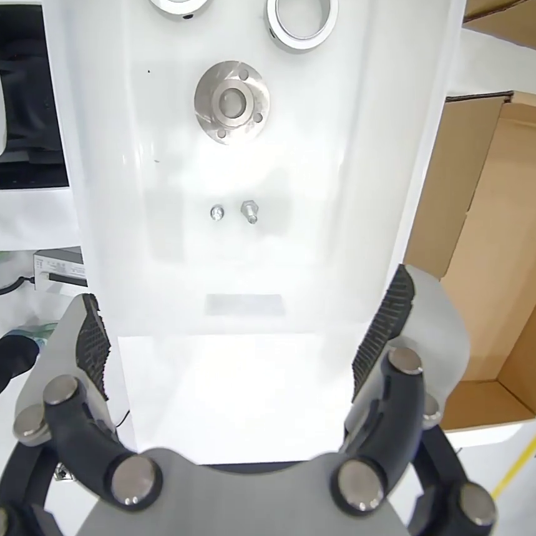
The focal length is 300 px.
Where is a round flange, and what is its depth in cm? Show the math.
Position in the image: (230, 100)
Opposite edges: (195, 111), (267, 91)
Span in the image = sqrt((267 - 195)^2 + (111 - 91)^2) = 75 px
Physical span: about 5.5 cm
Distance = focal length * physical span / span in the image = 300 * 5.5 / 75 = 22.0 cm
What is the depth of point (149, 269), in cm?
28.2
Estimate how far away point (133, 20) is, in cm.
19.5
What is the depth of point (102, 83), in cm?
21.2
